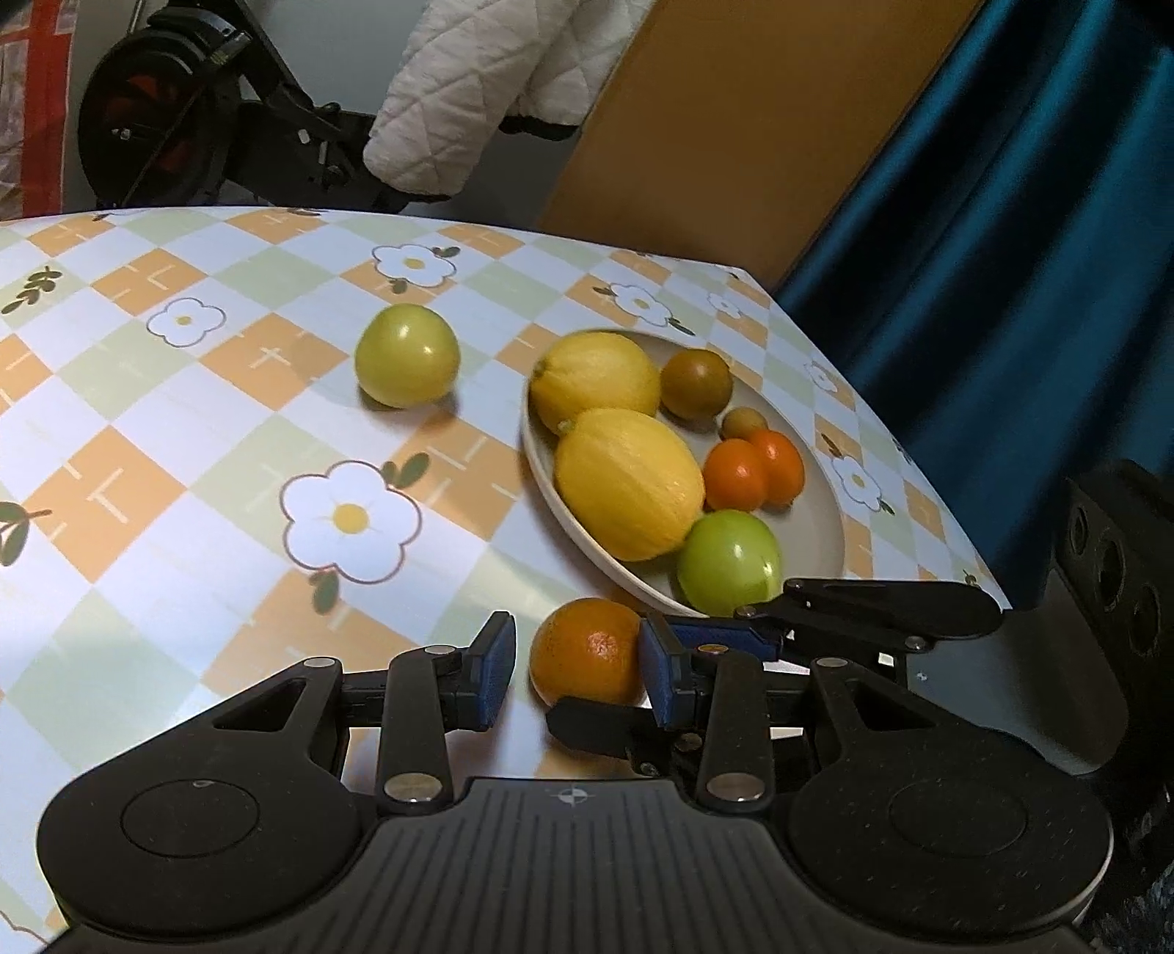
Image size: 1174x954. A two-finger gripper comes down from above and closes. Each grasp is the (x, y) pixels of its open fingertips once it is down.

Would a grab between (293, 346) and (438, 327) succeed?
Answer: No

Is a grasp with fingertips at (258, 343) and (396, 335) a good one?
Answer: No

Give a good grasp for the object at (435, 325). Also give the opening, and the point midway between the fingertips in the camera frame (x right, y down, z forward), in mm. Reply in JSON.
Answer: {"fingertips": [[328, 387], [468, 372]], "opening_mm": 69, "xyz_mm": [-77, -53, 235]}

